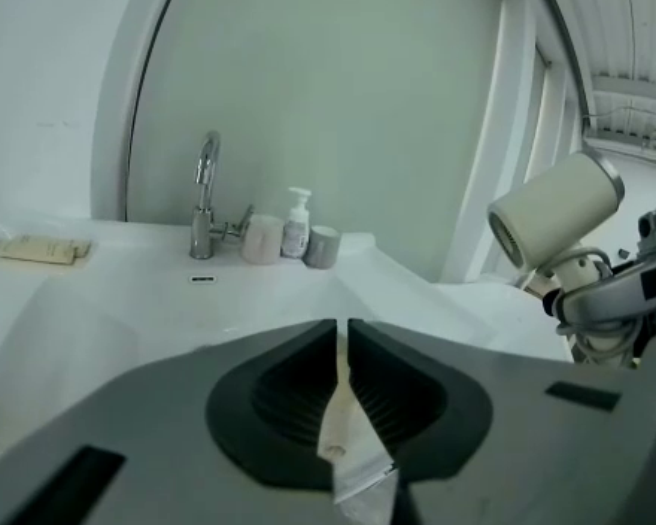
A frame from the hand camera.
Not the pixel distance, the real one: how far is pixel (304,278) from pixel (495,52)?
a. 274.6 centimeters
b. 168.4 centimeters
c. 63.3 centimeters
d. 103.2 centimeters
b
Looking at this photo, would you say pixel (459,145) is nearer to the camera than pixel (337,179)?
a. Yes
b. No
b
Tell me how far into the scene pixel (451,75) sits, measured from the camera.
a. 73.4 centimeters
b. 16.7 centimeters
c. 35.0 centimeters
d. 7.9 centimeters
a
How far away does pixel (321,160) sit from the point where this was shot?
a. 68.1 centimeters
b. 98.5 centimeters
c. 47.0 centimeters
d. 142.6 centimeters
a
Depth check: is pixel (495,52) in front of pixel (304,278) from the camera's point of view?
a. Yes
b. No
b
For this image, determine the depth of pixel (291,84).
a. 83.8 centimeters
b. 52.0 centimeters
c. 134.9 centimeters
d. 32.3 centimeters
b
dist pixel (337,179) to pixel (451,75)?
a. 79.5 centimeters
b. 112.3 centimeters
a
